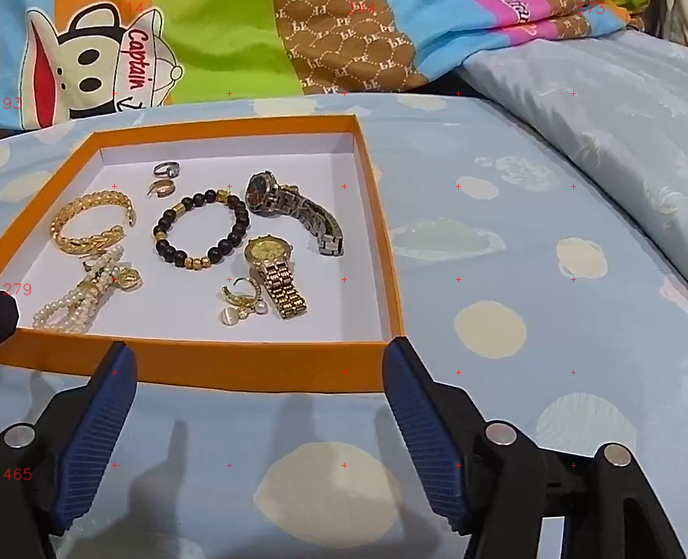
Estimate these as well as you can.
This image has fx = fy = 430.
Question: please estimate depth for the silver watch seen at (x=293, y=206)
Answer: 255 millimeters.

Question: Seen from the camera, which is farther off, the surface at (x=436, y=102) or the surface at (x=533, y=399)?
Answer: The surface at (x=436, y=102).

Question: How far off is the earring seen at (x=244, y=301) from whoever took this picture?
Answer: 202 millimeters.

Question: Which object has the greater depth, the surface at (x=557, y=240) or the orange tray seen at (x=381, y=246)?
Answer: The surface at (x=557, y=240).

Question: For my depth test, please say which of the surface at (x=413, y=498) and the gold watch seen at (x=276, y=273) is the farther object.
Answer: The gold watch seen at (x=276, y=273).

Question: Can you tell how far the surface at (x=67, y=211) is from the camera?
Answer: 246 millimeters.

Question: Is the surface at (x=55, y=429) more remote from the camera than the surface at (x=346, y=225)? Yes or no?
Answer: No.

